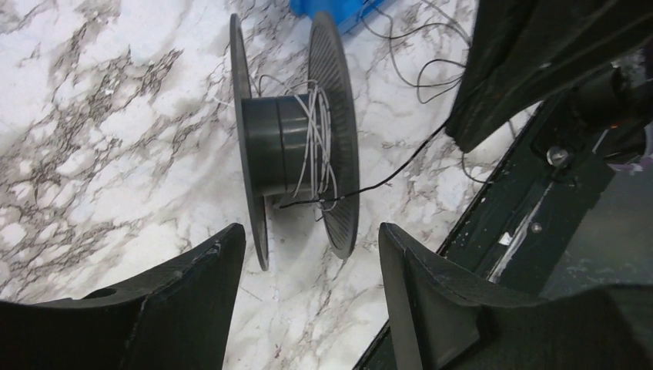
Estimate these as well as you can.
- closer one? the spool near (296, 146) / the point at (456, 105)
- The point at (456, 105)
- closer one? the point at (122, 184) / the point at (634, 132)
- The point at (122, 184)
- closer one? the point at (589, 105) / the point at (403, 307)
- The point at (403, 307)
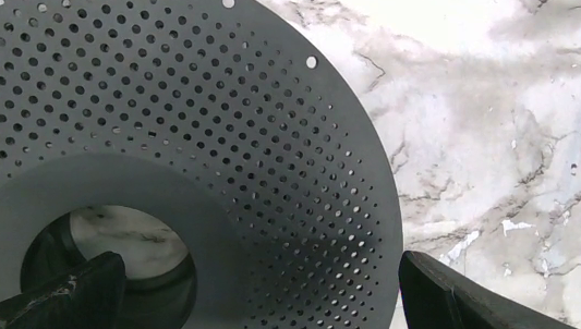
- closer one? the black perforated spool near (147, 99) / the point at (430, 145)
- The black perforated spool near (147, 99)
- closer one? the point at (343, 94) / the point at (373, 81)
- The point at (343, 94)
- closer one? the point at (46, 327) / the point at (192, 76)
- The point at (46, 327)
